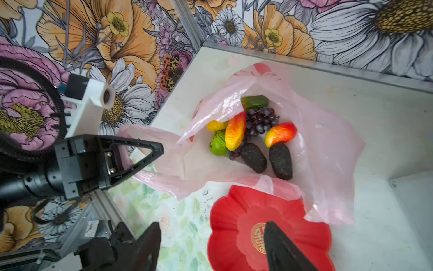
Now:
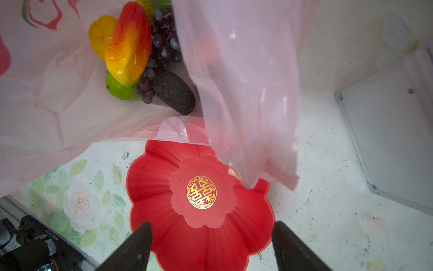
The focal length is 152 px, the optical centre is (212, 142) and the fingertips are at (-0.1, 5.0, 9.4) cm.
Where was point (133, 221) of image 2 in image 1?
[210, 247]
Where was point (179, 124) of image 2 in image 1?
[269, 180]
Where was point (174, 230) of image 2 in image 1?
[236, 267]
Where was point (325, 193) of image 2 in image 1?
[387, 269]
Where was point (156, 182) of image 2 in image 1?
[229, 219]
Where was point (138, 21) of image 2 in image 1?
[243, 116]
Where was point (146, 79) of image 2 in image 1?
[238, 146]
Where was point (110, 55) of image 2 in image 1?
[229, 134]
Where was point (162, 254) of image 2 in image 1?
out of view
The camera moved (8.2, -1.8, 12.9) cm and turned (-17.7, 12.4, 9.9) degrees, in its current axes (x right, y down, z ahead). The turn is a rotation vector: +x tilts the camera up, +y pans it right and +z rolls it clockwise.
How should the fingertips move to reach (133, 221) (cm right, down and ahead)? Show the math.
Same point in image 1: (210, 247)
Lens distortion: small
Corrected for the turn = (210, 247) rotated by (17.7, -12.4, -9.9) degrees = (191, 191)
Shift in x = 191 − 133 = 58 px
Pixels from centre = 191 − 212 = -21 px
Depth = (focal length × move right − pixels from centre × move ahead) / shift = (152 × 8.2 − (-21) × 12.9) / 58 = (1246.4 − (-270.9)) / 58 = 1517.3 / 58 = 26.2 cm
Right of the camera ≈ -13.6 cm
Down from the camera ≈ 12.6 cm
Offset = (right, down, depth) − fingertips = (-13.6, 12.6, 26.2) − (-0.1, 5.0, 9.4) = (-13.5, 7.6, 16.8) cm
Between the fingers? no
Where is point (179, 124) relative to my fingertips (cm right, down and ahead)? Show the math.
Same point in image 1: (269, 180)
Lens distortion: small
Corrected for the turn = (269, 180) rotated by (17.7, -12.4, -9.9) degrees = (234, 125)
Shift in x = 234 − 179 = 55 px
Pixels from centre = 234 − 212 = 22 px
Depth = (focal length × move right − pixels from centre × move ahead) / shift = (152 × 8.2 − 22 × 12.9) / 55 = (1246.4 − 283.8) / 55 = 962.6 / 55 = 17.5 cm
Right of the camera = (x − centre x) × depth / focal length = (179 − 212) × 17.5 / 152 = -3.8 cm
Down from the camera = (y − centre y) × depth / focal length = (124 − 142) × 17.5 / 152 = -2.1 cm
Offset = (right, down, depth) − fingertips = (-3.8, -2.1, 17.5) − (-0.1, 5.0, 9.4) = (-3.7, -7.1, 8.1) cm
Between the fingers? no
